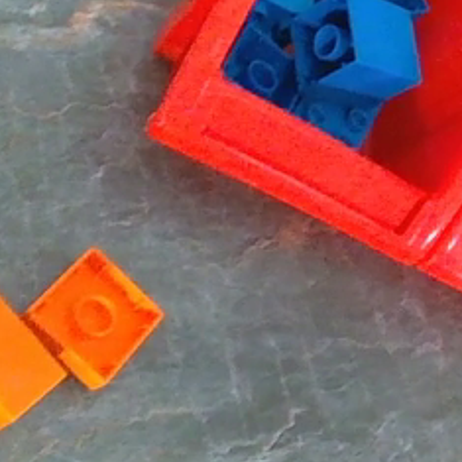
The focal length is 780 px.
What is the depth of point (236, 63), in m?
0.30
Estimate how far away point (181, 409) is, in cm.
25.7
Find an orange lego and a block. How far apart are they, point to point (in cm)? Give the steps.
Orange lego: pixel (93, 315), depth ≈ 23.9 cm
Block: pixel (354, 44), depth ≈ 28.1 cm
Difference in the image plane ≈ 12.7 cm
Depth difference = 28.1 − 23.9 = 4.2 cm
Total distance = √(difference in the image plane² + depth difference²) = √(12.7² + 4.2²) = 13.4 cm
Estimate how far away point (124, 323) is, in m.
0.24
